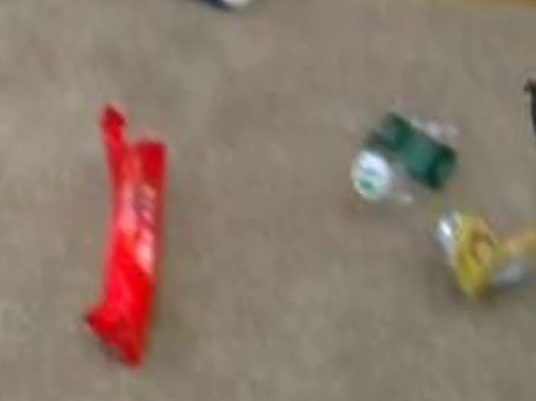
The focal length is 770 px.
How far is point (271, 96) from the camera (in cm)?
89.9
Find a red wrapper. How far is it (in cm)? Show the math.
Location: (120, 317)
Opposite edges: (116, 355), (134, 142)
Span in pixels = √((134 − 116)² + (355 − 142)²) = 214 px
Physical span ≈ 18.6 cm
Distance from the camera = focal length × physical span ÷ span in pixels = 770 × 18.6 ÷ 214 = 66.9 cm
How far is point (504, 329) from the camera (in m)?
0.639
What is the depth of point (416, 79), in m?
0.912
